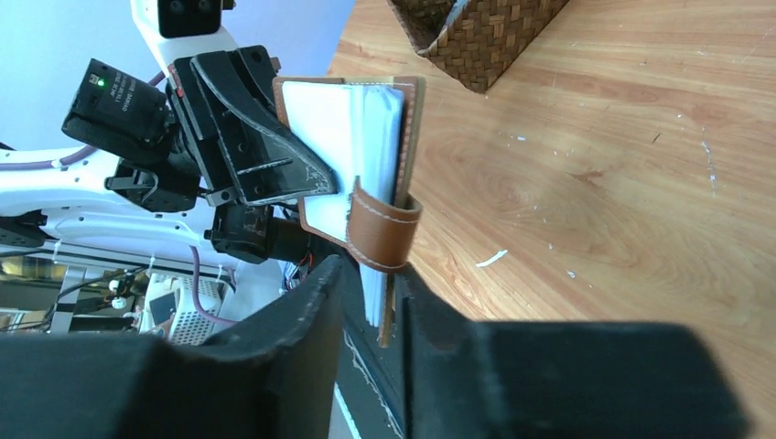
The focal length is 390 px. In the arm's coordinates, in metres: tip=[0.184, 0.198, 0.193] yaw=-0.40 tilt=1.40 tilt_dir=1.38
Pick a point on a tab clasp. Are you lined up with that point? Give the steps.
Tab clasp: at (384, 230)
Going straight down, the gripper lands at: (598, 316)
Error right in the picture ~ 0.026 m (measured in the arm's xy plane; from this camera angle, the point appears left of the landing spot)
Error up in the picture ~ 0.002 m
Picture right, in the arm's axes = (cos(yaw), sin(yaw)) = (cos(-0.40), sin(-0.40)) = (0.921, -0.389)
Picture up, in the arm's axes = (-sin(yaw), cos(yaw)) = (0.389, 0.921)
Move = error right * picture right + error up * picture up = 0.026 * (0.921, -0.389) + 0.002 * (0.389, 0.921) = (0.025, -0.008) m
Goal = tip + move = (0.184, 0.198) + (0.025, -0.008) = (0.209, 0.190) m
Distance to move = sqrt(0.025**2 + (-0.008)**2) = 0.026 m
Lined up (within 0.02 m)? 0.026 >= 0.02, so no
